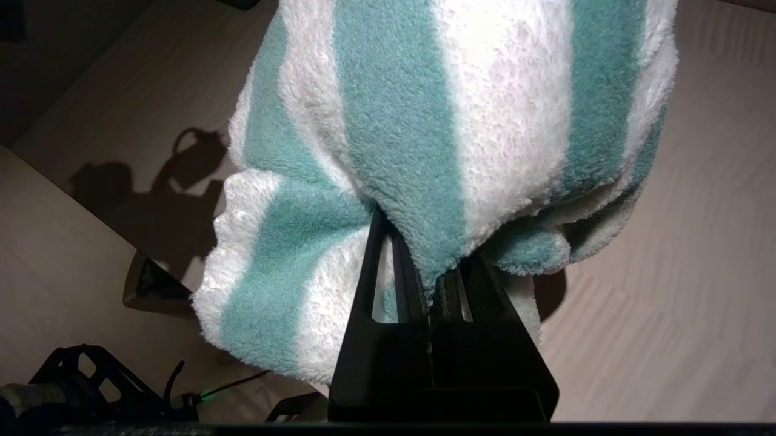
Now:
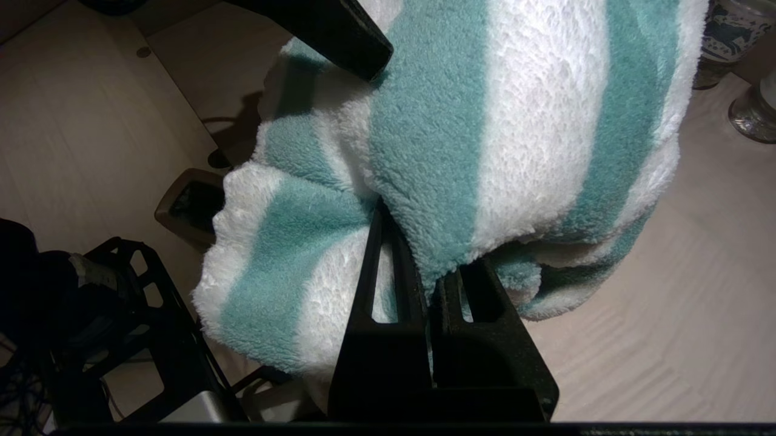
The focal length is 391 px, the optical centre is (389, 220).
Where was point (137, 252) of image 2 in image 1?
[82, 355]
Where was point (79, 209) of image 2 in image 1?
[61, 323]
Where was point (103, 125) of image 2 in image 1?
[53, 235]
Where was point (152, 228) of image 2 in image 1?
[136, 314]
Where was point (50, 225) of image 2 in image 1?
[38, 349]
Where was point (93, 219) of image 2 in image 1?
[78, 327]
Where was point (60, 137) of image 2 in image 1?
[16, 262]
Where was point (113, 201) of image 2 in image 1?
[90, 303]
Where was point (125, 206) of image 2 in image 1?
[103, 303]
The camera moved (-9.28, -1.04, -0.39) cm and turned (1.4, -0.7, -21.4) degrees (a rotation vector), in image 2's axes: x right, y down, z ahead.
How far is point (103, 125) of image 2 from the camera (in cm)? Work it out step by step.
Same point in image 1: (53, 235)
Lens distortion: small
Corrected for the turn = (53, 235) rotated by (-1.4, 0.7, 21.4) degrees = (78, 123)
Shift in x = 78 - 103 = -25 px
Pixels from centre = 78 - 389 = -311 px
Depth = (focal length * move right - pixels from centre * move ahead) / shift = (391 * (-9.28) - (-311) * (-0.39)) / (-25) = (-3628.48 - 121.29) / (-25) = -3749.77 / (-25) = 150.0 cm
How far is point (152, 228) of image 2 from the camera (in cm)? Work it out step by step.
Same point in image 1: (136, 314)
Lens distortion: small
Corrected for the turn = (136, 314) rotated by (-1.4, 0.7, 21.4) degrees = (123, 225)
Shift in x = 123 - 152 = -29 px
Pixels from centre = 123 - 389 = -266 px
Depth = (focal length * move right - pixels from centre * move ahead) / shift = (391 * (-9.28) - (-266) * (-0.39)) / (-29) = (-3628.48 - 103.74) / (-29) = -3732.22 / (-29) = 128.7 cm
